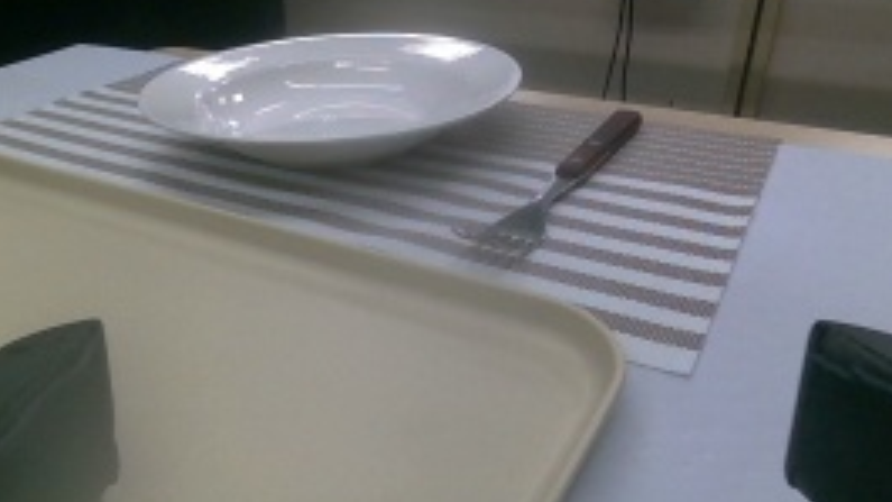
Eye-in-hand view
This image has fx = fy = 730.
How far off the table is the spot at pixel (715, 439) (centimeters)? 0.0 centimetres
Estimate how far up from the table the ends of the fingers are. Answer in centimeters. 7.5 centimetres
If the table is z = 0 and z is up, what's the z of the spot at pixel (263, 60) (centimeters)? 2.9 centimetres
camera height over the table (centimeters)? 14.1 centimetres
